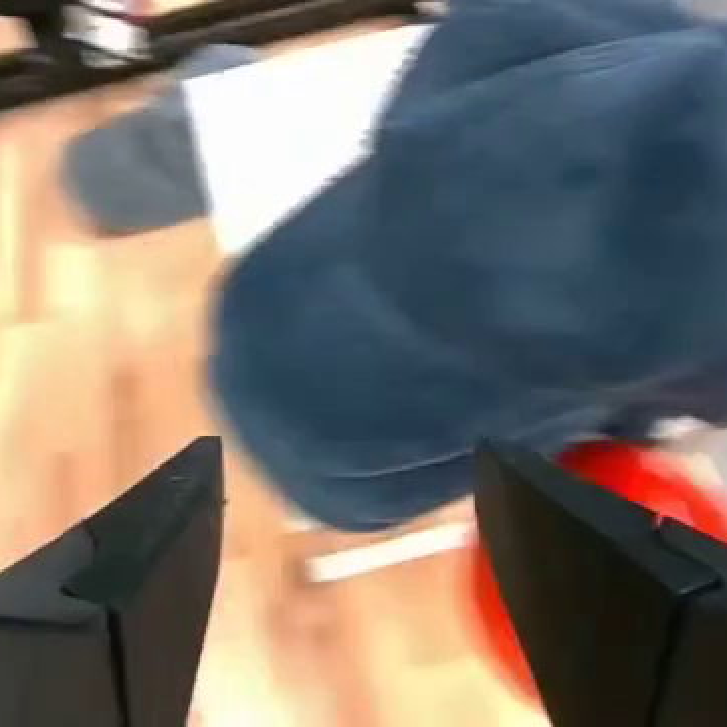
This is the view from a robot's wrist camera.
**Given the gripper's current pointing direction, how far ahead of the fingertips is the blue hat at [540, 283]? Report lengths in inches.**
About 4.0 in along the axis.

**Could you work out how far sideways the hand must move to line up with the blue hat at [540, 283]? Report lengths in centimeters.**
From here, 6.2 cm right.

